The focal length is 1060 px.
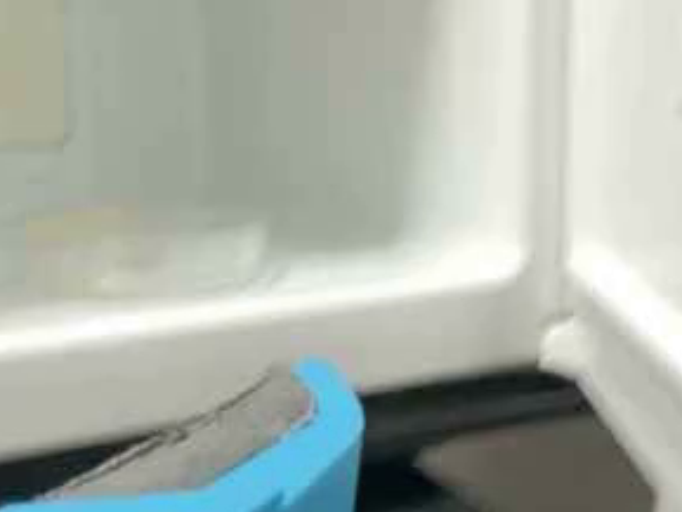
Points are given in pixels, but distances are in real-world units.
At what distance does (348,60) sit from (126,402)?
0.21 meters

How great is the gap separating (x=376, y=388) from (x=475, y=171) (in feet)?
0.30

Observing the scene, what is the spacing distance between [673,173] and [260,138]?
0.25m

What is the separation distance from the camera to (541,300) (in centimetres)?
39.3

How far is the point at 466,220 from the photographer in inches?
16.01

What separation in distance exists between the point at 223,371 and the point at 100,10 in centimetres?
28.0

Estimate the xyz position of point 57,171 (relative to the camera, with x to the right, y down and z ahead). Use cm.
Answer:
(-14.7, -4.5, 54.2)

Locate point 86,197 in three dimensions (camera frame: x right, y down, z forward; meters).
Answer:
(-0.134, -0.031, 0.550)

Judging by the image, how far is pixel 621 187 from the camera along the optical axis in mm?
356

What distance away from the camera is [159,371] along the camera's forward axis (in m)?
0.31

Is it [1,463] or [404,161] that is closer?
[1,463]

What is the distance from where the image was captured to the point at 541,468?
1.461 ft

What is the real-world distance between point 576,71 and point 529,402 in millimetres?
113

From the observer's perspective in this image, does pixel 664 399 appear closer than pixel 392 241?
Yes

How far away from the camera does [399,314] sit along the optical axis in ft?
1.19

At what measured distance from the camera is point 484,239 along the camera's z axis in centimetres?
39.8

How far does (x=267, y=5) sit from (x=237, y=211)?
0.344 feet

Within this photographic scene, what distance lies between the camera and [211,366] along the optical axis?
12.72 inches

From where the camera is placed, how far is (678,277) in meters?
0.32

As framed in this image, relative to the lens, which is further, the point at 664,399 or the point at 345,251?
the point at 345,251

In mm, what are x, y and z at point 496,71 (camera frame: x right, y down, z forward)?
(53, -64, 383)
